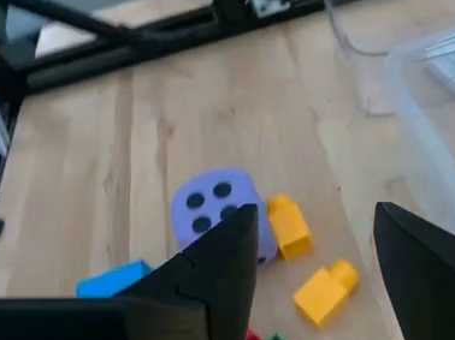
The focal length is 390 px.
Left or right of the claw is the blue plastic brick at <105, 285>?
Left, that's it.
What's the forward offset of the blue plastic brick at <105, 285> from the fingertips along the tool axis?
18.6 cm ahead.
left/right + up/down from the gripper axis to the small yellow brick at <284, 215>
In the end effector's frame, pointing the fingers straight at the small yellow brick at <284, 215> calls for a shift of 0.4 cm left and 13.1 cm down.
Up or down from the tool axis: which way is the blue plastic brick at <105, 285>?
In the gripper frame, pointing straight at the blue plastic brick at <105, 285> requires the gripper to move down.
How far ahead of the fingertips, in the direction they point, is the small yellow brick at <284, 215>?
22.7 cm ahead.
